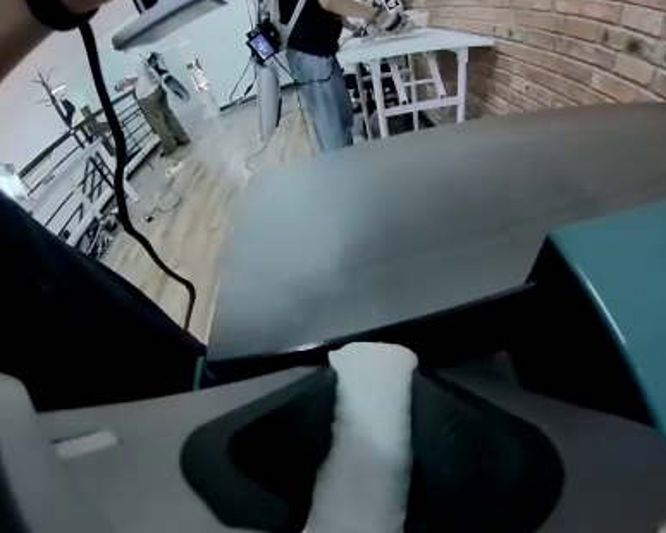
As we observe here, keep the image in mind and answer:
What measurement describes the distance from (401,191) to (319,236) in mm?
90

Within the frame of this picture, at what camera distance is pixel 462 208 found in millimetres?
199

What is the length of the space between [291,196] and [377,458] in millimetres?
255

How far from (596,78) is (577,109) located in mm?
375

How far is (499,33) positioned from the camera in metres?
0.59

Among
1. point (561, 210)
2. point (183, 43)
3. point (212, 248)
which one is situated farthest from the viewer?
point (183, 43)

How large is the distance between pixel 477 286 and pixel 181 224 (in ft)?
6.73

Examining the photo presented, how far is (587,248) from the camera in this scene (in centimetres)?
6.8

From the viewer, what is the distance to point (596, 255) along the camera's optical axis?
0.07 m

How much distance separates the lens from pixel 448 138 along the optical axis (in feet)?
0.88

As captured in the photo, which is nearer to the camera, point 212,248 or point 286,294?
point 286,294

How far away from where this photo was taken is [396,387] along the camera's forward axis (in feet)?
0.32

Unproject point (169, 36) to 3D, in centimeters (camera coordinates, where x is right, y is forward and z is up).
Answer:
(-284.3, 301.9, 357.6)

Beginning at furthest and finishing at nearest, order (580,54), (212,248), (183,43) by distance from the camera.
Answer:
(183,43) > (212,248) > (580,54)

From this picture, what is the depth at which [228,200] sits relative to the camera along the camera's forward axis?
1.81m

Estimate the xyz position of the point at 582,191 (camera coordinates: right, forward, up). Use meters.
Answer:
(0.223, 0.163, 0.064)

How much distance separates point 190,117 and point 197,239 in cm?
339.7

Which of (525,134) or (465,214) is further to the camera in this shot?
(525,134)

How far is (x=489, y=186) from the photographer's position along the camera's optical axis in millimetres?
203

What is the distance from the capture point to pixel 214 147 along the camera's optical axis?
2.63m

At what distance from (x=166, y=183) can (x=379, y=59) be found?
250.2cm

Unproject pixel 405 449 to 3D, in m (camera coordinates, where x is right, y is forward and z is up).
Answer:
(0.026, 0.090, -0.074)

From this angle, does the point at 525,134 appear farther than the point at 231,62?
No
